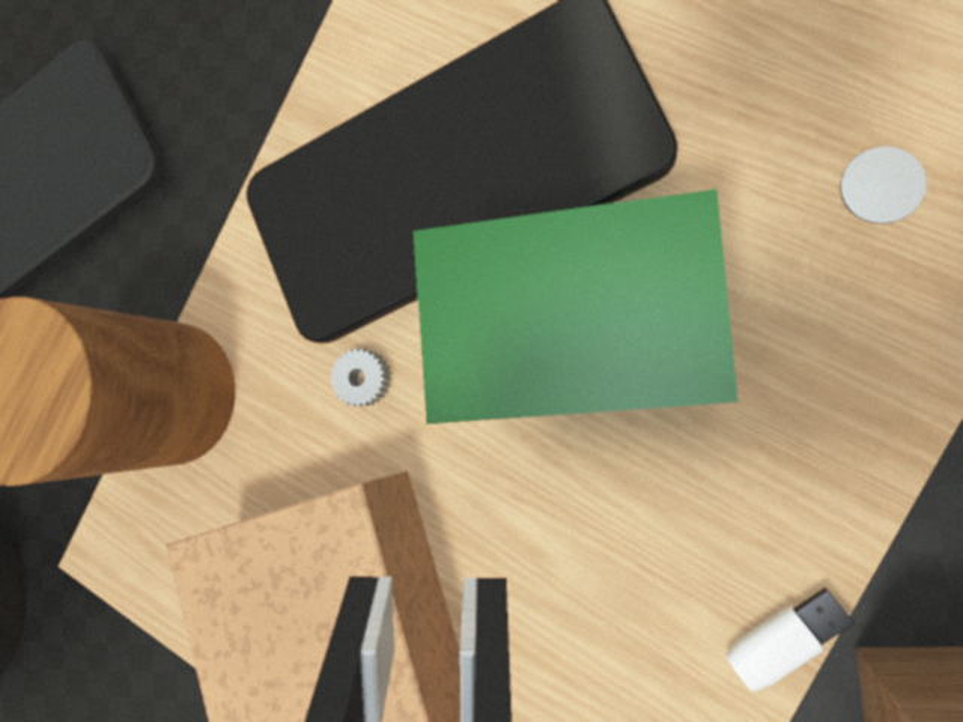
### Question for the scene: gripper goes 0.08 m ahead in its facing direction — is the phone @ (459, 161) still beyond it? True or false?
True.

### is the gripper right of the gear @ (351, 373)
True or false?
True.

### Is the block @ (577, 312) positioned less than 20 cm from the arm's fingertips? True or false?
True.

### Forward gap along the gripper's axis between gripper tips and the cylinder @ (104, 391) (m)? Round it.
0.10 m.

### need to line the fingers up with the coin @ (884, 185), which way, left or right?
My answer: right.

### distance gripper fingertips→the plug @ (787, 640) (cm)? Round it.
Estimated at 14 cm.

